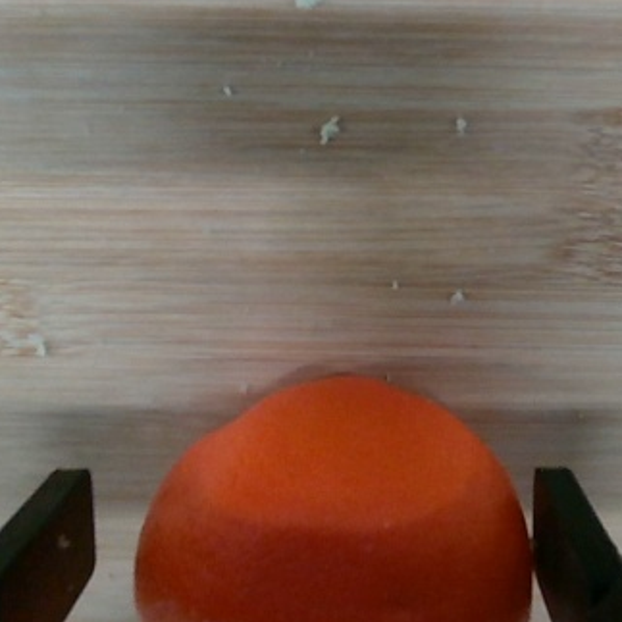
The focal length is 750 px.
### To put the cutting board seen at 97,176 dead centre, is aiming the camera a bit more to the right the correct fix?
No

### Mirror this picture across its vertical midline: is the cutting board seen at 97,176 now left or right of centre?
Right

